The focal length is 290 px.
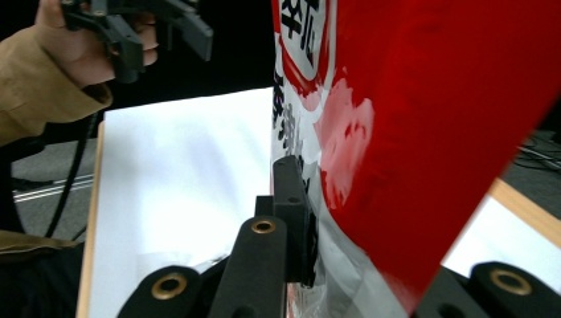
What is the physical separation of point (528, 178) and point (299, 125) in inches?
73.33

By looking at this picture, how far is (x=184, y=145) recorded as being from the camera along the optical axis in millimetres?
468

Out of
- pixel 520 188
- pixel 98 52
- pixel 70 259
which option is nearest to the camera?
pixel 98 52

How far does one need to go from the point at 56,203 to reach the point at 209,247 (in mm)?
1256

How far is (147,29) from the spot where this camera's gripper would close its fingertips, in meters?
0.258

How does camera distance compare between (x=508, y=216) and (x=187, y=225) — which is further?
(x=508, y=216)

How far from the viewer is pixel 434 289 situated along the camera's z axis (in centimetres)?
5.6

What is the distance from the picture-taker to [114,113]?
53.5 centimetres

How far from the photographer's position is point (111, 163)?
43.1 centimetres

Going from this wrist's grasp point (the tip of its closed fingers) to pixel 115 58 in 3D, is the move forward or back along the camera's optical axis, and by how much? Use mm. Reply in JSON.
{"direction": "forward", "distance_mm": 190}

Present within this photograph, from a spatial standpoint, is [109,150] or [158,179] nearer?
[158,179]

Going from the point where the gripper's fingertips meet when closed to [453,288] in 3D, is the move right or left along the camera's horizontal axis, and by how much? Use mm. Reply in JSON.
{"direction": "right", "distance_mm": 25}

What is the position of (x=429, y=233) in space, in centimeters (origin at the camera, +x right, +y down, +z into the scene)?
(2.3, 1.1, 4.5)

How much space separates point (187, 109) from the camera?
1.811 feet

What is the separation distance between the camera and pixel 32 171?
4.420 feet

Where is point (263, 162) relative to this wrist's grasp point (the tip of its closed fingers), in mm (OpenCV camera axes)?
(-33, -5, 328)

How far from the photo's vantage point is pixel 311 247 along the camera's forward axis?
83 millimetres

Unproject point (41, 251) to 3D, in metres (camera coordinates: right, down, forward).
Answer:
(-0.341, 0.130, 0.409)

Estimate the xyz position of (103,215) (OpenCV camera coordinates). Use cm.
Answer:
(-22.1, 6.9, 36.0)

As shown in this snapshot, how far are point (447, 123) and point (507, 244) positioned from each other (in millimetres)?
408

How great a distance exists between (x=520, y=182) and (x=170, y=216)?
1728 millimetres

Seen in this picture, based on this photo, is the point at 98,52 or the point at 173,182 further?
the point at 173,182

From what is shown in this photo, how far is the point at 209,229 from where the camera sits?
0.341 metres

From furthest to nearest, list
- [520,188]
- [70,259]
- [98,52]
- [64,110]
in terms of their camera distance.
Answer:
[520,188], [70,259], [64,110], [98,52]

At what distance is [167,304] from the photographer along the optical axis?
0.181ft

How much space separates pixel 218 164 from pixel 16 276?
0.280 metres

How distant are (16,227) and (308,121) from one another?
606 mm
